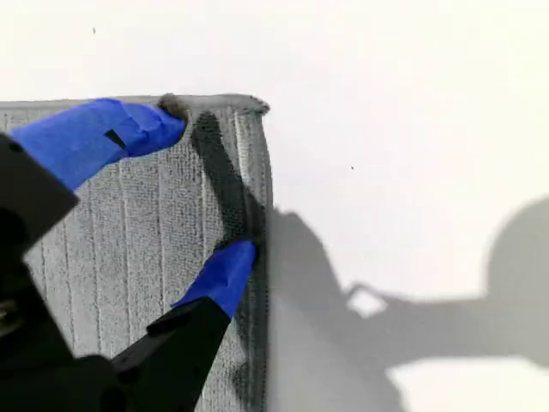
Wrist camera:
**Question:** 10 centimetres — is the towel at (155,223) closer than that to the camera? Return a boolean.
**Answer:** False

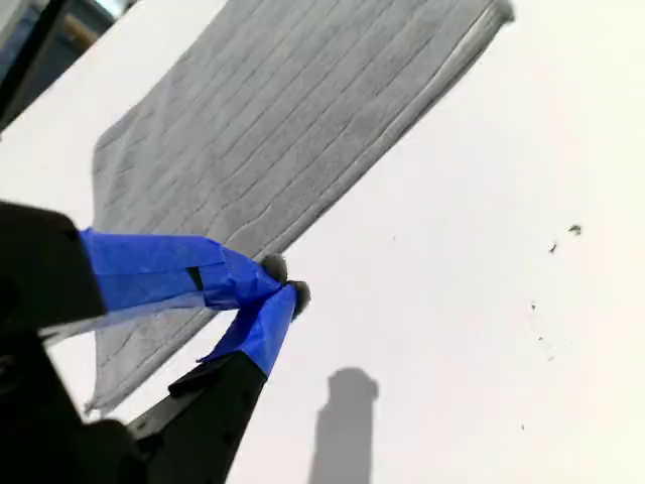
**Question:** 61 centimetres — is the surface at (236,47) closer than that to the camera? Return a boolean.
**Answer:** True

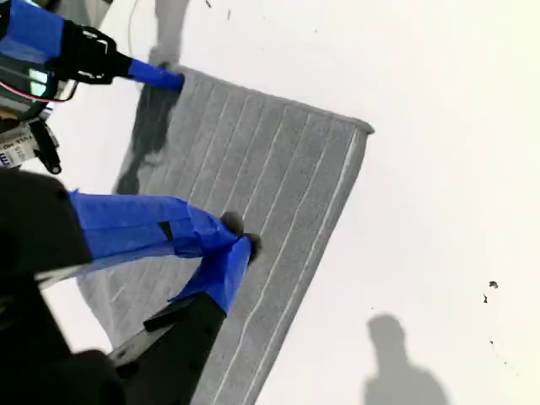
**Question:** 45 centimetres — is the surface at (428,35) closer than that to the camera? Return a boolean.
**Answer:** True

